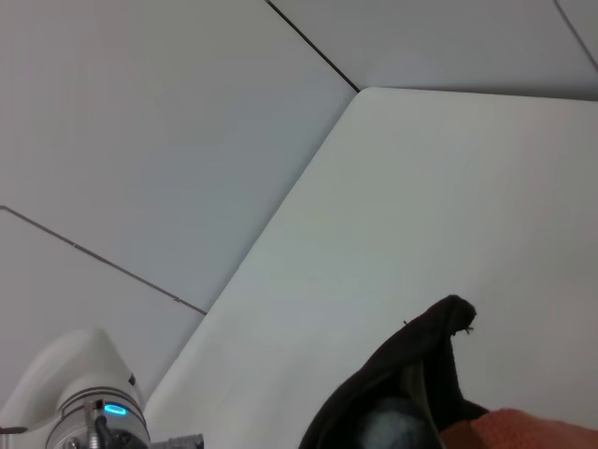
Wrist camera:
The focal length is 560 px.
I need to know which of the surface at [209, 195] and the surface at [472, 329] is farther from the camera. I think the surface at [209, 195].
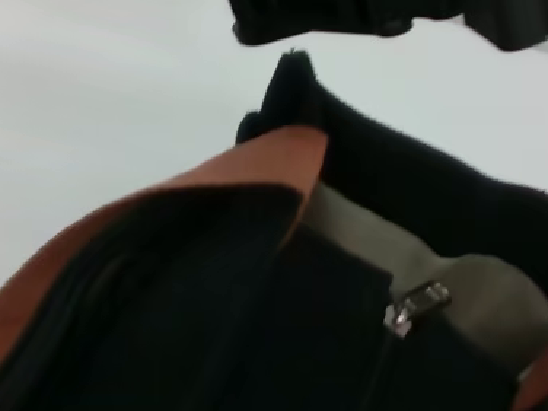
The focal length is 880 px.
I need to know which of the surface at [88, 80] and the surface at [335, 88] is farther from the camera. I think the surface at [335, 88].
